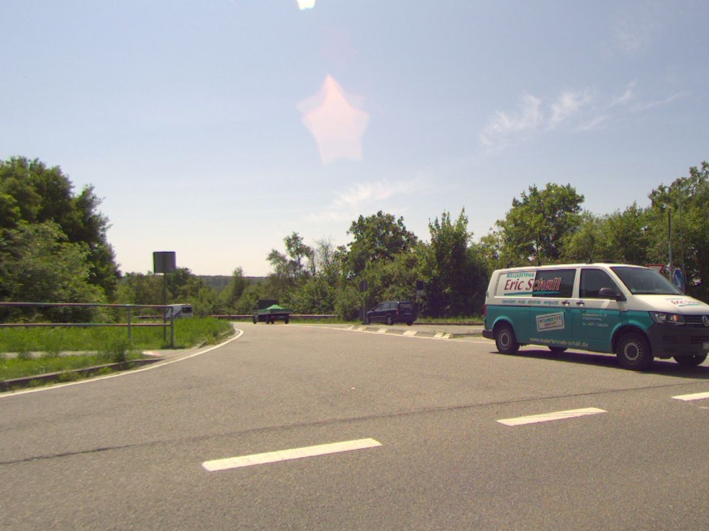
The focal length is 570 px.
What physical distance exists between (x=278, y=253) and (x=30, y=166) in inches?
1280

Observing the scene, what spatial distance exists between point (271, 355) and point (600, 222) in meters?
31.5

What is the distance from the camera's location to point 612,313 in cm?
1006

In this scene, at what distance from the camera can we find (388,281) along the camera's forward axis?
43407 mm

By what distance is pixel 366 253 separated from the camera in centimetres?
5092

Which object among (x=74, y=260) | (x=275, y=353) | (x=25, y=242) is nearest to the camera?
(x=275, y=353)

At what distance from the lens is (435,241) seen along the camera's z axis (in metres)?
40.5

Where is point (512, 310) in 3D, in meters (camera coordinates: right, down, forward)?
(3.51, 0.97, 12.45)

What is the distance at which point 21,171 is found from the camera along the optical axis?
3569 centimetres

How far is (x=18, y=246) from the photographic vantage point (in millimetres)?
34464

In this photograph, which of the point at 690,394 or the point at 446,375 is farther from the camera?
the point at 446,375

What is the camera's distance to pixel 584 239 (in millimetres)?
37750

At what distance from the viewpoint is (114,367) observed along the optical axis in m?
10.7

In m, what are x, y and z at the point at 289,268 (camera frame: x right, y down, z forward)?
(-7.49, 0.36, 68.72)

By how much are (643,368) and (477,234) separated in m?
35.3

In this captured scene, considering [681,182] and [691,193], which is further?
[681,182]

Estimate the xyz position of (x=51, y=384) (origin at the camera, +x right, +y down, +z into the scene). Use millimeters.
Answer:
(-4228, 1620, 8529)

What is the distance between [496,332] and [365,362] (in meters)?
3.93

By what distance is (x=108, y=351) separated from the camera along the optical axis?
37.7 ft

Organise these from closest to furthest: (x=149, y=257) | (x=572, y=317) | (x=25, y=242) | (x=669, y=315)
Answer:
(x=669, y=315), (x=572, y=317), (x=149, y=257), (x=25, y=242)

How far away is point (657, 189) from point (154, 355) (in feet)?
131

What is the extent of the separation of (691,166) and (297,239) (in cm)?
4463

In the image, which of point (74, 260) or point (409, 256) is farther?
point (409, 256)
